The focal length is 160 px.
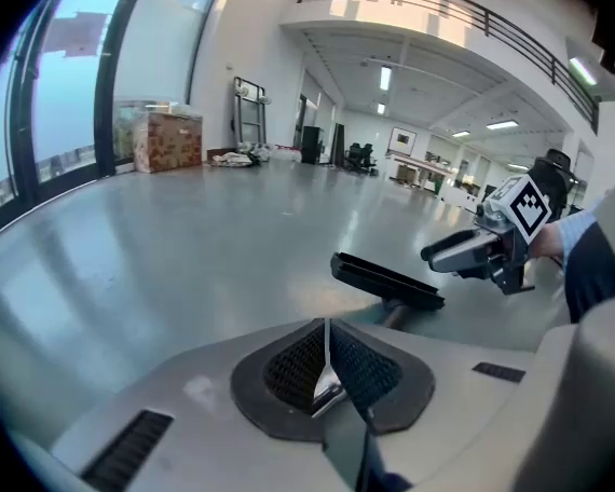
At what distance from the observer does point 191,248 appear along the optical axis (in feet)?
1.180

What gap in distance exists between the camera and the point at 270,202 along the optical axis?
0.686 meters

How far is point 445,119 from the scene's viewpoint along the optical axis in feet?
10.724

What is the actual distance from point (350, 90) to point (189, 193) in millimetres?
6021

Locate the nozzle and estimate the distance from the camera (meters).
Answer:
(384, 282), 0.241 meters

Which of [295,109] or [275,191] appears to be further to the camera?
[295,109]

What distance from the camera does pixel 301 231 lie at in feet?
1.633

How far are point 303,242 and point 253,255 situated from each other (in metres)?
0.142

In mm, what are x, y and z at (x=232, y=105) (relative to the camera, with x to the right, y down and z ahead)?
(-983, -1735, 1574)

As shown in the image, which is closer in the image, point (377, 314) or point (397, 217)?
point (377, 314)

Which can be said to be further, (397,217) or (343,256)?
(397,217)

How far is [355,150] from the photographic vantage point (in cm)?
518.7

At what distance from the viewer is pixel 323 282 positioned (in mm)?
333

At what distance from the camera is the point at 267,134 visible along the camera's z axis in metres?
2.349

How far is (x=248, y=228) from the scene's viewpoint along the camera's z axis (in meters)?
0.475

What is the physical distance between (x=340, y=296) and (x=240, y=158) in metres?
1.576

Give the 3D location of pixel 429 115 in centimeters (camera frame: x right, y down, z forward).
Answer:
(399.2, -437.7, 362.9)

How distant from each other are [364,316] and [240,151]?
2.233 meters
